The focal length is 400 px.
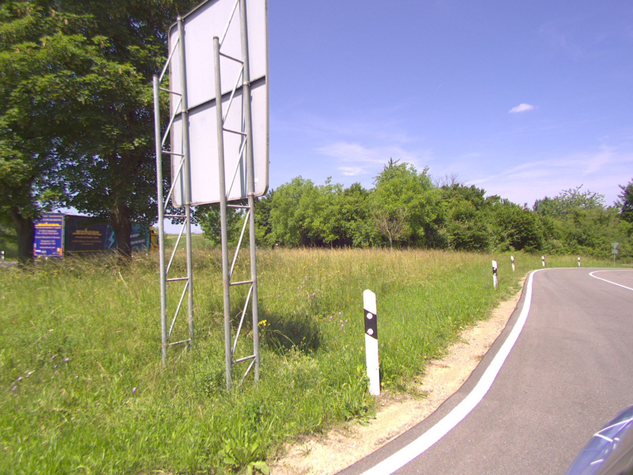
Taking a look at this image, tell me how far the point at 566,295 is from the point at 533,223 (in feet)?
136

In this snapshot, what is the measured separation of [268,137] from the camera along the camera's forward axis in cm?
439

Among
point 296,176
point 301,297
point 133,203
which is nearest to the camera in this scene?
point 301,297

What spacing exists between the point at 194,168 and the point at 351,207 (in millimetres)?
40329

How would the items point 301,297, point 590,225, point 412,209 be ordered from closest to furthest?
point 301,297
point 412,209
point 590,225

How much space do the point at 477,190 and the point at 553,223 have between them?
10315 mm

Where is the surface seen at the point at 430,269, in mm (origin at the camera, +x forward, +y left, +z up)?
(17750, -4832, -1318)

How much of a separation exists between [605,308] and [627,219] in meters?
65.0

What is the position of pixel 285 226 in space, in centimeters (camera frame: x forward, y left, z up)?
(4785, 367, 131)

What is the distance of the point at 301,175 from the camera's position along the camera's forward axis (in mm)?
49720

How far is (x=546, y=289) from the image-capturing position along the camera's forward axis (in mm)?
14498

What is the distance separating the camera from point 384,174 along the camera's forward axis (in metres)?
46.4

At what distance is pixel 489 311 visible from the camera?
32.4 ft

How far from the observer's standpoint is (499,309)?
1018 centimetres

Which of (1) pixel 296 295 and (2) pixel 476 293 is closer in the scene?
(1) pixel 296 295

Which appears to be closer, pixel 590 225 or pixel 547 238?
pixel 547 238

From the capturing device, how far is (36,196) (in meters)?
10.8

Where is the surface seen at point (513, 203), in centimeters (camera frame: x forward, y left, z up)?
(5242, -2428, 406)

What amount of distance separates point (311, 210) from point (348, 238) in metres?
5.25

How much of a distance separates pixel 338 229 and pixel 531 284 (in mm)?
29421

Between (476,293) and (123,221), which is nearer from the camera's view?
(476,293)

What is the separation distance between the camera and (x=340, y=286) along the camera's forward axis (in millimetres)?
9993

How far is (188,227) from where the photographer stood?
5.31m
